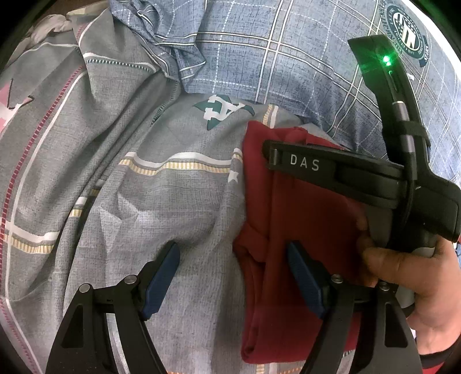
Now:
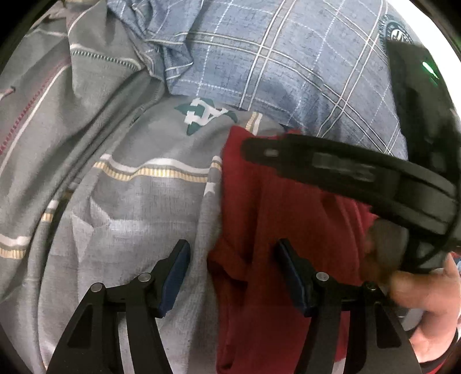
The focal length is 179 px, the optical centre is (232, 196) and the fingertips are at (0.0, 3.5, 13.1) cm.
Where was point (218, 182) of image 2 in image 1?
[240, 172]
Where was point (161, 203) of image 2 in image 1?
[187, 194]
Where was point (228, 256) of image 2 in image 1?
[253, 239]
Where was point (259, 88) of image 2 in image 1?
[272, 81]
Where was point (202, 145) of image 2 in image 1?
[223, 139]
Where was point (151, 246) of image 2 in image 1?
[178, 234]
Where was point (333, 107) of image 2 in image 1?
[346, 95]
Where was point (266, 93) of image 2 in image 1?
[280, 86]
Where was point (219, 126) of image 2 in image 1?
[237, 120]
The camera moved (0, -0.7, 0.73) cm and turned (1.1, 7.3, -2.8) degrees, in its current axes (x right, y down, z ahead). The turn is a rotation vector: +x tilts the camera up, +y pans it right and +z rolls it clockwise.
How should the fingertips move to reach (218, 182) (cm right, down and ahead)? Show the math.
Same point in image 1: (240, 172)
Lens distortion: small
With the camera's turn undone = (240, 172) rotated by (-1.1, -7.3, 2.8) degrees = (218, 175)
Disparity in y = 175 - 182 = -7 px, too small to triangulate
Depth by eye ~ 14.8 cm
Right of the camera = (x - centre x) * depth / focal length = (218 - 232) * 14.8 / 179 = -1.2 cm
Down from the camera = (y - centre y) * depth / focal length = (182 - 196) * 14.8 / 179 = -1.2 cm
From the fingertips = (right, down, depth) - fingertips = (-1.2, -1.2, 14.8) - (0.0, 3.5, 13.1) = (-1.2, -4.7, 1.7) cm
Between the fingers? no
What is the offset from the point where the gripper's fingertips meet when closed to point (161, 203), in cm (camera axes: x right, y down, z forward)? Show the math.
Same point in image 1: (187, 194)
Lens distortion: small
With the camera's turn undone = (187, 194) rotated by (-1.1, -7.3, 2.8) degrees = (162, 195)
Disparity in y = 195 - 203 = -8 px, too small to triangulate
Depth by eye ~ 13.3 cm
Right of the camera ~ -5.6 cm
Down from the camera ~ 0.6 cm
From the fingertips = (right, down, depth) - fingertips = (-5.6, 0.6, 13.3) - (0.0, 3.5, 13.1) = (-5.6, -2.9, 0.2) cm
Between the fingers? no
